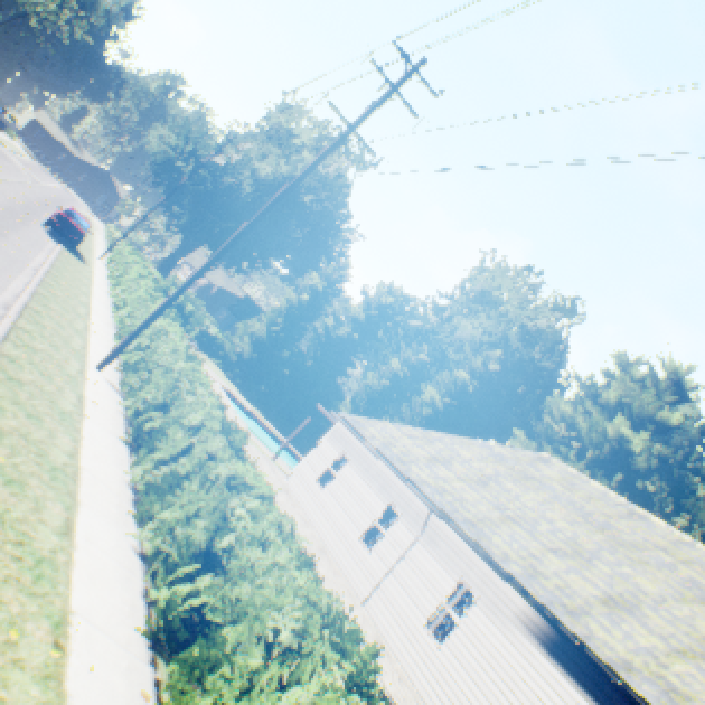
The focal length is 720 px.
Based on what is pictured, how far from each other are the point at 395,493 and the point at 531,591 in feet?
25.1

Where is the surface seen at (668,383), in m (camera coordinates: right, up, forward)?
(25.25, -2.26, 56.43)

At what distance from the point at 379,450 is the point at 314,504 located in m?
3.32

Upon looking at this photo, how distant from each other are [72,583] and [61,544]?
0.65 meters

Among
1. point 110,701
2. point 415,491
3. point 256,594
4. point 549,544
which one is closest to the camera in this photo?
point 110,701

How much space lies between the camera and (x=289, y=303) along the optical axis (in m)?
54.9

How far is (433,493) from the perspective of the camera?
23.0m

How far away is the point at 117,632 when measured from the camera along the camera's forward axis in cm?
821

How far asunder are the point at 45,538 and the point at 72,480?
2208mm

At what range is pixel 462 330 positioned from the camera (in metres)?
65.7

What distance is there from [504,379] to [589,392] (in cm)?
1415

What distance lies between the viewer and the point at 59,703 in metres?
6.42

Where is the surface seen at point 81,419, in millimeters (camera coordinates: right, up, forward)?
(-4768, -1076, 13506)

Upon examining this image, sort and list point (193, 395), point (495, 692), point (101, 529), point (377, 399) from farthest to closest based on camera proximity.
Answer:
point (377, 399) > point (495, 692) > point (193, 395) > point (101, 529)

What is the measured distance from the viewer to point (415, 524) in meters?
22.7

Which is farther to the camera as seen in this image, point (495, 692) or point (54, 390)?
point (495, 692)

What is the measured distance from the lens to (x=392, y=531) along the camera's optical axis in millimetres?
23304

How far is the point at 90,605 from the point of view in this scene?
8198 mm

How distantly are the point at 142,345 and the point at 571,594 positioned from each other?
13.1 metres

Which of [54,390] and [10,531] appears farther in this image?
[54,390]

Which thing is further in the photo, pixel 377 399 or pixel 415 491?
pixel 377 399

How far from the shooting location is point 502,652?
17.4m

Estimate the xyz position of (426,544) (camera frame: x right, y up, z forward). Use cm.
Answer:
(223, -537, 2174)
